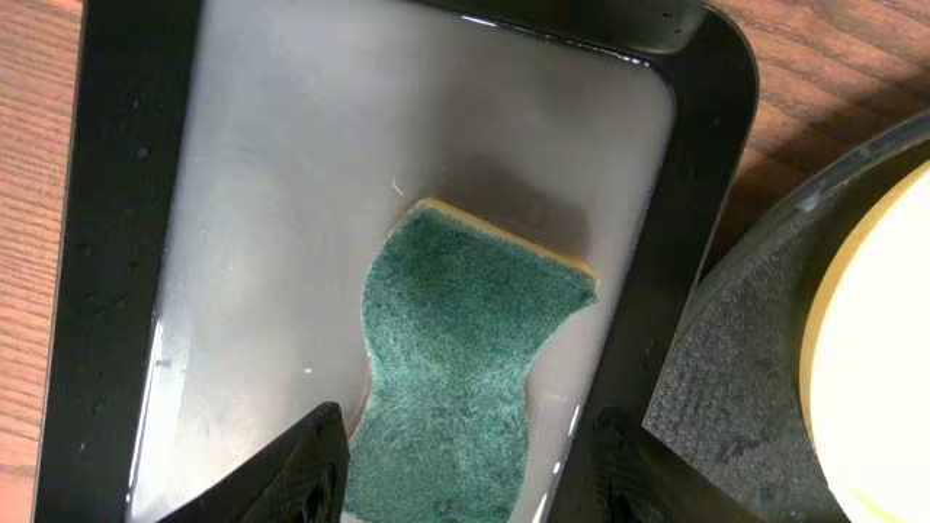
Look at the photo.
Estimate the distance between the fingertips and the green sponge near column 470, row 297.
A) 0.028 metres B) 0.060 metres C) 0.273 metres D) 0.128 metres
B
